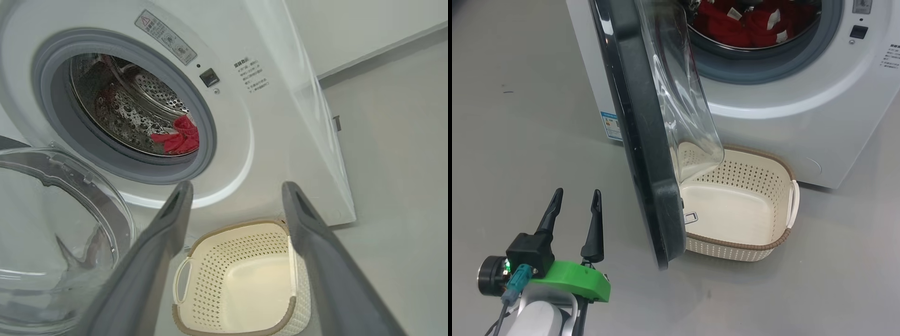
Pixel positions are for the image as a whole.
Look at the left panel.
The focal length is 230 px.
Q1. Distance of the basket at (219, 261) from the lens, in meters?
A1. 0.62 meters

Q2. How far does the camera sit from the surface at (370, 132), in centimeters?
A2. 68 centimeters

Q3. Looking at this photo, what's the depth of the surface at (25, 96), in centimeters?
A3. 41 centimeters

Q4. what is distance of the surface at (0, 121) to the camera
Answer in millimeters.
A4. 444 millimeters

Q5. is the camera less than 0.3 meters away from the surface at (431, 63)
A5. no

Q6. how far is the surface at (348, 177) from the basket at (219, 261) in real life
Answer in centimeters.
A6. 43 centimeters

